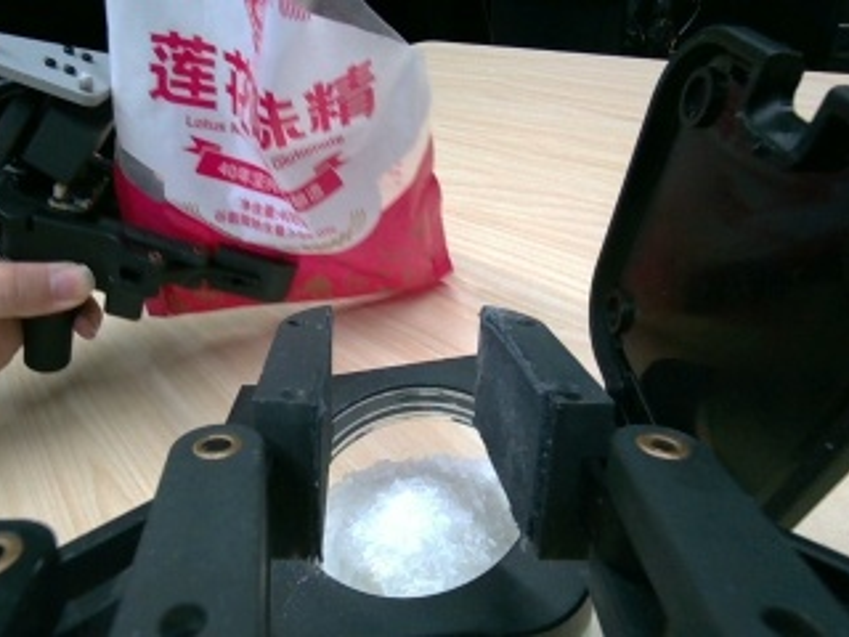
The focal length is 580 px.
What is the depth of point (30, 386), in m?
0.330
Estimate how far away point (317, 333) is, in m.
0.094
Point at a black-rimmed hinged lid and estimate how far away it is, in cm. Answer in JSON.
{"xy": [754, 298], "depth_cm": 8.6}
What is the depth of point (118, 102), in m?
0.221
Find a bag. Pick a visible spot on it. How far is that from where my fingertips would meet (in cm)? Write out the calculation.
Where the fingertips would meet: pixel (402, 351), depth ≈ 11.2 cm
Bag: pixel (269, 88), depth ≈ 19.6 cm
Ahead = object depth − fingertip depth = 19.6 − 11.2 = 8.4 cm
Right of the fingertips ≈ -3.9 cm
Down from the fingertips ≈ -8.5 cm
Total distance = √(ahead² + right² + down²) = √(8.4² + (-3.9)² + (-8.5)²) = 12.6 cm
